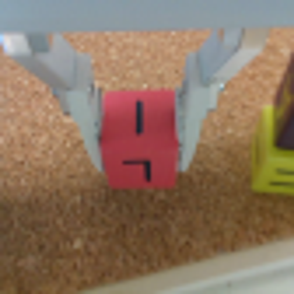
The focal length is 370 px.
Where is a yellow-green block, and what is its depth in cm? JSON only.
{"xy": [274, 166], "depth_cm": 17.9}
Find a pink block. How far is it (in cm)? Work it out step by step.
Pixel: (138, 145)
Opposite edges: (103, 140), (176, 140)
Size in pixels = 176 − 103 = 73 px
True size ≈ 3.4 cm
Distance = focal length × true size ÷ size in pixels = 370 × 3.4 ÷ 73 = 17.2 cm
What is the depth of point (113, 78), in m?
0.25
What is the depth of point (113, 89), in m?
0.25
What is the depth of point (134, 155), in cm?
17.1
